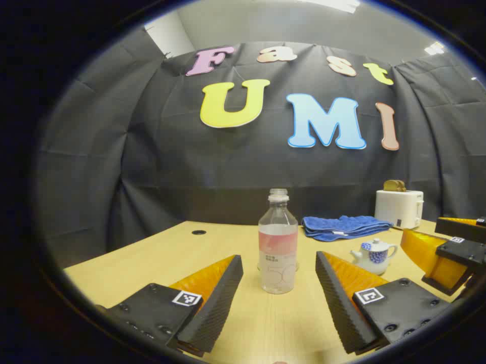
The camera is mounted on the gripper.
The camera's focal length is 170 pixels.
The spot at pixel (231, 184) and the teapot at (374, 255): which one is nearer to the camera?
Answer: teapot at (374, 255)
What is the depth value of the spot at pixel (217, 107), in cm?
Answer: 73.6
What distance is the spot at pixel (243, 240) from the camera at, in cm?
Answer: 53.2
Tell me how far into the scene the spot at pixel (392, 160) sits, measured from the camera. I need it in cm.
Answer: 56.1
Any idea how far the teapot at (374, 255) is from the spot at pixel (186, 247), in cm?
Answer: 50.1
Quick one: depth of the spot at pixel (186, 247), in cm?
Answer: 45.6
